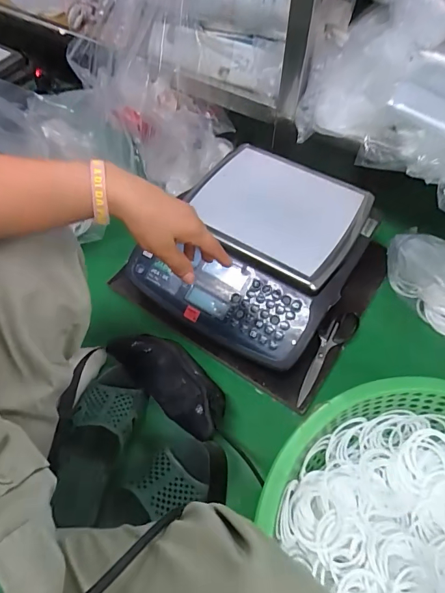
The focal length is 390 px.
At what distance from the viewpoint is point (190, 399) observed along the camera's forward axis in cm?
55.8

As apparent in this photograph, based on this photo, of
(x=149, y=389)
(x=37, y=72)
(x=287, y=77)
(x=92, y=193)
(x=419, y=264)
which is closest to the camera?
(x=92, y=193)

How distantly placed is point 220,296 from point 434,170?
0.395m

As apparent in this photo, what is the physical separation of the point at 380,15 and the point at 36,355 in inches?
31.76

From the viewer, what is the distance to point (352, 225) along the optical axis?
2.172 ft

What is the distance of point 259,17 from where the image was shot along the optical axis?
723 millimetres

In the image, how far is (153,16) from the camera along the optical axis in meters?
0.786

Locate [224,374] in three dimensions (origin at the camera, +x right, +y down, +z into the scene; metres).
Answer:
(0.004, 0.133, 0.655)

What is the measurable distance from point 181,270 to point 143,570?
0.820ft

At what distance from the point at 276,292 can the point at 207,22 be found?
594mm

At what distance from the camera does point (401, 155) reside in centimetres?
65.2

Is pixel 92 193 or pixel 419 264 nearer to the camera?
pixel 92 193

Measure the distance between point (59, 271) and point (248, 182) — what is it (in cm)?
48.5

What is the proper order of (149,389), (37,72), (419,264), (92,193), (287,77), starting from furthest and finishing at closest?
(37,72) > (287,77) > (149,389) > (419,264) > (92,193)

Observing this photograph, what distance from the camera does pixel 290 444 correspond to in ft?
1.512

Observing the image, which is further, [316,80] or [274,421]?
[316,80]

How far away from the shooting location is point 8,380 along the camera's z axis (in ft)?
1.207

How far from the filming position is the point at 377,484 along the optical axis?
54.6cm

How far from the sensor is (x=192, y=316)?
0.639 m

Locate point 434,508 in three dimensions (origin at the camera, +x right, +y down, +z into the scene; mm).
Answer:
(286, 286, 520)

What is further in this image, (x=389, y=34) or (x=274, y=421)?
(x=389, y=34)

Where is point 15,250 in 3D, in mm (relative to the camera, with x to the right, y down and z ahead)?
(-188, -42, 351)

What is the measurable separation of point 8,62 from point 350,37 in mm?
866
